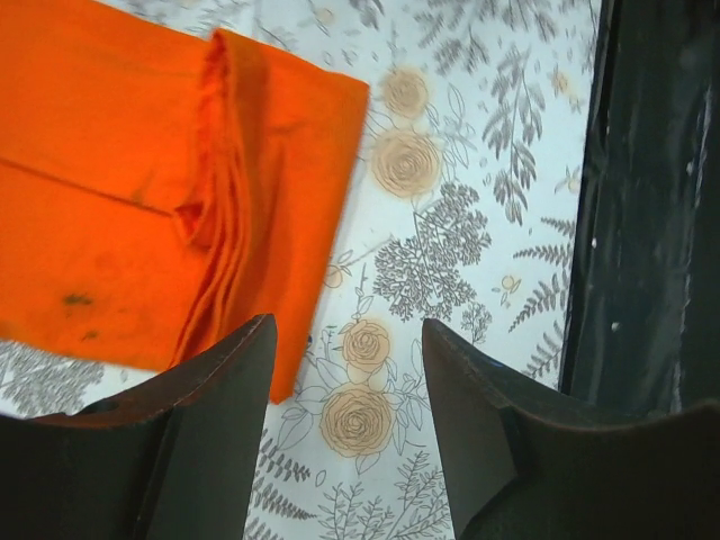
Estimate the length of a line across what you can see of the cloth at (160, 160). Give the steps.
Actual span ≈ 17.9 cm
Endpoints: (115, 362), (188, 35)
Apparent span = √((188 − 115)² + (362 − 35)²) = 335 px
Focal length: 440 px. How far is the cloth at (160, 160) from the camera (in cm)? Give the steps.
Depth = focal length × actual span / apparent span = 440 × 17.9 / 335 = 23.5 cm
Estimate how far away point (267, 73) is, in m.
0.218
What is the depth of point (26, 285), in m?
0.220
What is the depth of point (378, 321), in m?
0.246
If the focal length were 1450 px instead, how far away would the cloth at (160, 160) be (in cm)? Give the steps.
Depth = focal length × actual span / apparent span = 1450 × 17.9 / 335 = 77.5 cm
